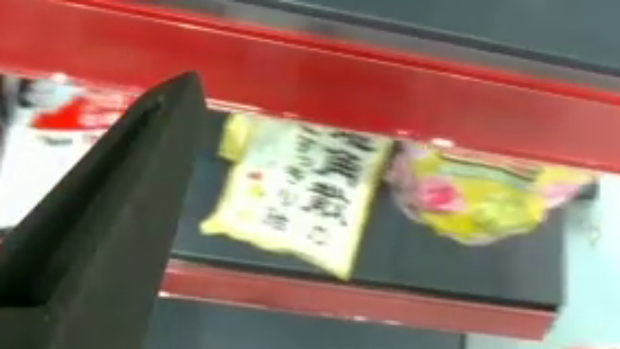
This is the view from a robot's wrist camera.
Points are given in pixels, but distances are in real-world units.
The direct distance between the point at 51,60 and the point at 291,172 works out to 37.9 cm.
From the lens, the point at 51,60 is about 28.8 cm away.
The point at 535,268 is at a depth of 65.8 cm.
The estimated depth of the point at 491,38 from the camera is 26.5 cm.
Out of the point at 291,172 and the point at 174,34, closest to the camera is the point at 174,34.
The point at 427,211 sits 64.2 cm from the camera.
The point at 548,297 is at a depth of 65.2 cm.
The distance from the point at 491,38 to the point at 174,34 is 11.7 cm.
